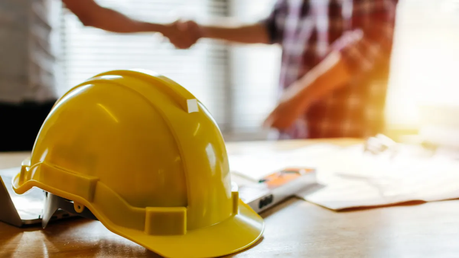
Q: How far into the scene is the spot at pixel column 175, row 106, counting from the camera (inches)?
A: Approx. 25.7 in
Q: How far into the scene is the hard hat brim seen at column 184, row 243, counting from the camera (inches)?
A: Approx. 24.4 in
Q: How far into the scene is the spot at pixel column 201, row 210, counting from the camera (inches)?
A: Approx. 25.2 in
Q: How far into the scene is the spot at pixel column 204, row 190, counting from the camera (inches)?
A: Approx. 25.3 in
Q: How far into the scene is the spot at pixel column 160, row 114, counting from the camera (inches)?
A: Approx. 25.2 in
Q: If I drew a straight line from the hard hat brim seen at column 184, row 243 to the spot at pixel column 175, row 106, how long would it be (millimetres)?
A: Approx. 149 mm
